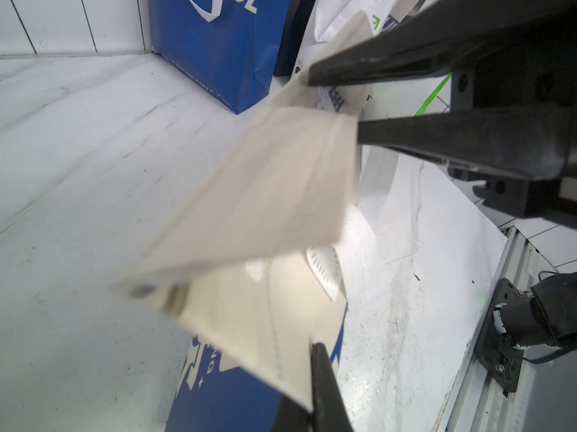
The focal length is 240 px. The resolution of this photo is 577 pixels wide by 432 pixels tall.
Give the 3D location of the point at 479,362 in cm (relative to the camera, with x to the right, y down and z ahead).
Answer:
(29.7, 21.4, 36.0)

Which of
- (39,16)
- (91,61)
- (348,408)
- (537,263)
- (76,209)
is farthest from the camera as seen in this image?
(537,263)

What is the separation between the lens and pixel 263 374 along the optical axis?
0.06 m

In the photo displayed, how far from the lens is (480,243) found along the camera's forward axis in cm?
52.9

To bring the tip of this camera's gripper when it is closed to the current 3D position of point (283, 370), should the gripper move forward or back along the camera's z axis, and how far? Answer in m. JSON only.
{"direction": "back", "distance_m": 0.025}

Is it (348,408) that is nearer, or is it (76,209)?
(348,408)

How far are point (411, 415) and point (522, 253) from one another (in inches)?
20.75

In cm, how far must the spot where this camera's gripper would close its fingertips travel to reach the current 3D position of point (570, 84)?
11.8

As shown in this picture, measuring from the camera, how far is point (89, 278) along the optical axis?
26.0 centimetres

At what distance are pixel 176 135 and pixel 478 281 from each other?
0.61 meters

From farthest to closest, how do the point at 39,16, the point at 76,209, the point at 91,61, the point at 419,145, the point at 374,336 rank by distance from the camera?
the point at 91,61 > the point at 39,16 > the point at 374,336 > the point at 76,209 > the point at 419,145

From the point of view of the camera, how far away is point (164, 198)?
33.5 cm

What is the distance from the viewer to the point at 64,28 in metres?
0.40

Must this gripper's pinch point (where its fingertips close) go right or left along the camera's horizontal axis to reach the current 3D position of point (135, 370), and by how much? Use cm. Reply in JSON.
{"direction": "left", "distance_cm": 14.6}

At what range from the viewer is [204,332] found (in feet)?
0.19

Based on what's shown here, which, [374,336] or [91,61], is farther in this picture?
[91,61]

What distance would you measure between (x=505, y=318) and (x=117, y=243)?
0.57 metres

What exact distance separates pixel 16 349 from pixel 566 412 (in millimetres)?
720

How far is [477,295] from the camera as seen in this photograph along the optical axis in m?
0.44

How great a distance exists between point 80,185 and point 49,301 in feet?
0.43

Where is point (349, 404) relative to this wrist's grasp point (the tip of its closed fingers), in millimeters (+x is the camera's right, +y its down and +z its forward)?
(65, 151, 179)

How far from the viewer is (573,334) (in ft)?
0.96

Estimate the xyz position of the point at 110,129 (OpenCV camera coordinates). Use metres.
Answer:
(-0.253, -0.117, 0.366)

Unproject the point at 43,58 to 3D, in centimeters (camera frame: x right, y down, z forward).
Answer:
(-37.7, -22.7, 40.1)

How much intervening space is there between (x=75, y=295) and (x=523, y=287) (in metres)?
0.76

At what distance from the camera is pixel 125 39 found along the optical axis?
446mm

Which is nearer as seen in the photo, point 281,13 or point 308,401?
point 308,401
